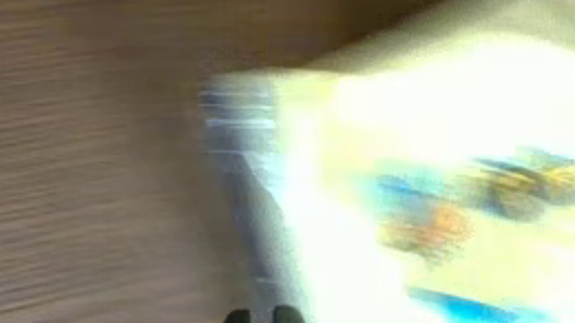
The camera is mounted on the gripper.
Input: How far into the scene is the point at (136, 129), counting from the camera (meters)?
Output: Estimated at 0.150 m.
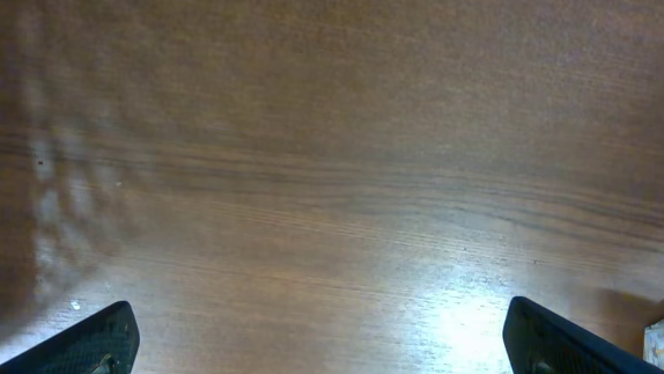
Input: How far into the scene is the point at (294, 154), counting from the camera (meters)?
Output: Estimated at 0.250 m.
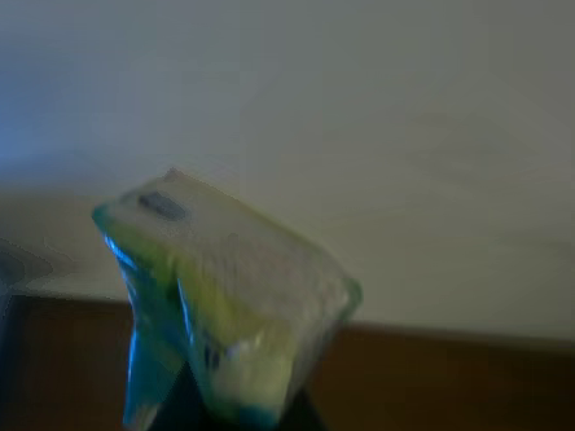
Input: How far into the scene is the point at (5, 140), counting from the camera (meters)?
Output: Estimated at 0.186 m.
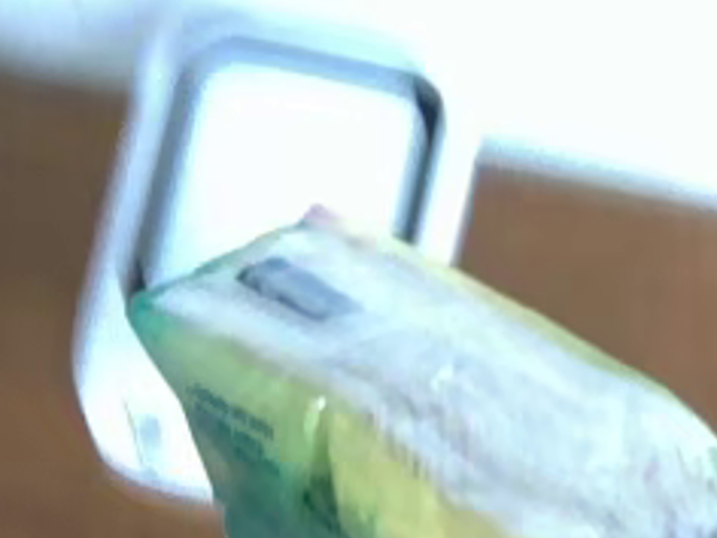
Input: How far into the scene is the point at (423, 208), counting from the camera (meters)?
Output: Estimated at 0.264 m.
